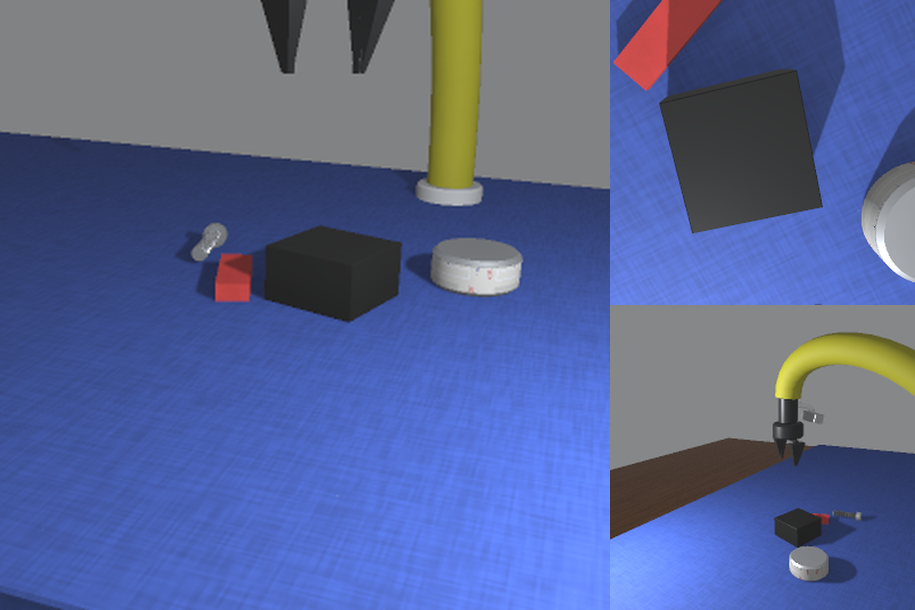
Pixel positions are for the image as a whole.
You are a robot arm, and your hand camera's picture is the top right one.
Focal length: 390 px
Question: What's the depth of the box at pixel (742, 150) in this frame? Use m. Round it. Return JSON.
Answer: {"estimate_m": 0.25}

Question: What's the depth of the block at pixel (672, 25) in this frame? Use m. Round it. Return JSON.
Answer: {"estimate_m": 0.26}

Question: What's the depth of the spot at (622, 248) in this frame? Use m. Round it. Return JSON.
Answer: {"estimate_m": 0.31}

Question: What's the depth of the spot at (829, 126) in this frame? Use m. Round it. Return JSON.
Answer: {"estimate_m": 0.31}

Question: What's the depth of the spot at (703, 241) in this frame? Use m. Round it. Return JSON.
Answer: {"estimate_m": 0.32}

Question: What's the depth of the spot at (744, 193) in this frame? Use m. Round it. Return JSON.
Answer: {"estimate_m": 0.26}

